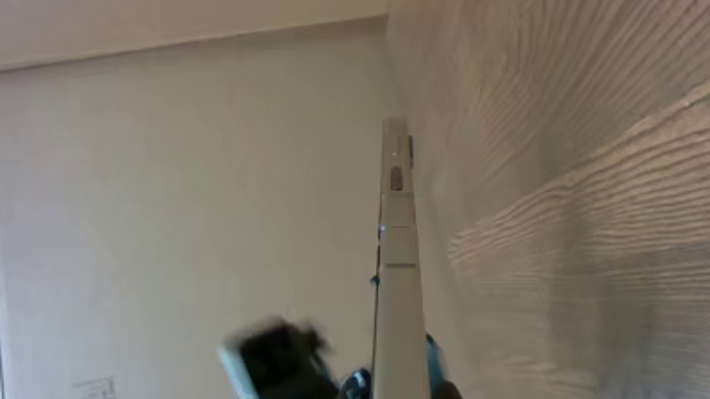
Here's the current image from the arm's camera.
The distance separating the surface at (234, 32) and the surface at (34, 285) is roughly 47 cm.
The distance between the lens and the surface at (552, 276) is 50 cm.
The estimated depth of the surface at (619, 392) from the camera is 42 cm.
Of the surface at (641, 59) and the surface at (234, 32), the lower depth value goes to the surface at (641, 59).
Along the camera's viewing axis, the surface at (34, 285) is 88 cm out.
Between the surface at (36, 143) and the surface at (509, 200), the one lying at greater depth is the surface at (36, 143).
